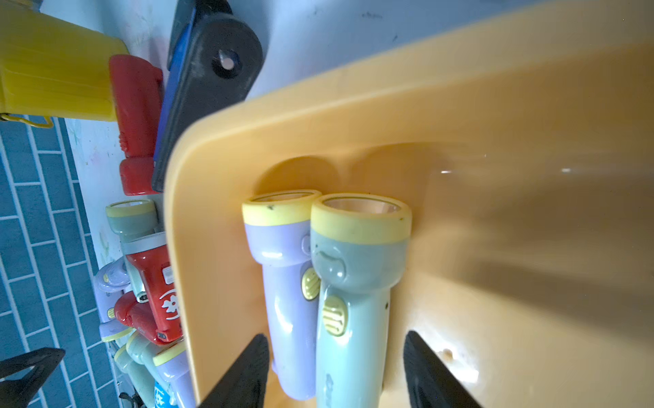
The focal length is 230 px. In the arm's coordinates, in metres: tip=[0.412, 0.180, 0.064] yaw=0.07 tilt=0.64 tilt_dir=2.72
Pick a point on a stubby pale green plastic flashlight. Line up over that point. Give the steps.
Stubby pale green plastic flashlight: pixel (354, 282)
Where the gripper would land: (342, 330)
Error right in the image ≈ 0.006 m
Error up in the image ≈ 0.024 m
Image right, in the arm's axes = (cos(yaw), sin(yaw)) = (cos(0.07), sin(0.07)) = (0.998, 0.070)
Image up, in the arm's axes = (-sin(yaw), cos(yaw)) = (-0.070, 0.998)
Move = error right · image right + error up · image up = 0.006 · (0.998, 0.070) + 0.024 · (-0.070, 0.998) = (0.004, 0.024) m
Target = tip + move = (0.412, 0.180) + (0.004, 0.024) = (0.416, 0.204) m
Distance to move = √(0.004² + 0.024²) = 0.024 m
Lined up to begin with (within 0.02 m)? 0.024 ≥ 0.02, so no
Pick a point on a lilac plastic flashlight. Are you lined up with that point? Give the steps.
Lilac plastic flashlight: pixel (283, 268)
Where the gripper would land: (342, 330)
Error right in the image ≈ -0.039 m
Error up in the image ≈ 0.016 m
Image right, in the arm's axes = (cos(yaw), sin(yaw)) = (cos(0.07), sin(0.07)) = (0.998, 0.070)
Image up, in the arm's axes = (-sin(yaw), cos(yaw)) = (-0.070, 0.998)
Move = error right · image right + error up · image up = -0.039 · (0.998, 0.070) + 0.016 · (-0.070, 0.998) = (-0.040, 0.013) m
Target = tip + move = (0.412, 0.180) + (-0.040, 0.013) = (0.372, 0.193) m
Distance to move = √((-0.040)² + 0.013²) = 0.042 m
Lined up (within 0.02 m)? 0.042 ≥ 0.02, so no
